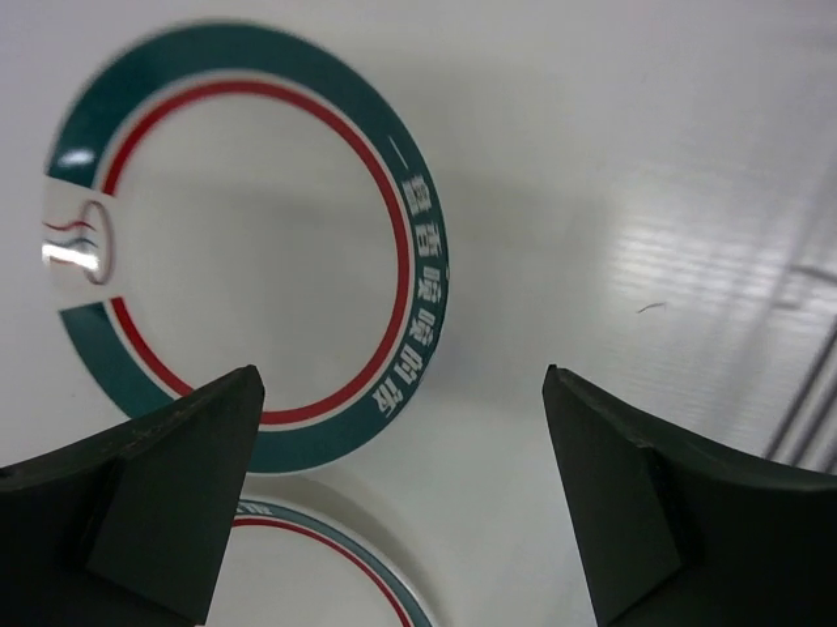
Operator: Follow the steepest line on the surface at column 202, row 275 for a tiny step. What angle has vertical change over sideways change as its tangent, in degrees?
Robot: roughly 1°
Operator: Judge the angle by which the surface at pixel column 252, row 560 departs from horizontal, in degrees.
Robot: roughly 3°
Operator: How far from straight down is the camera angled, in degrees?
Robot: roughly 19°
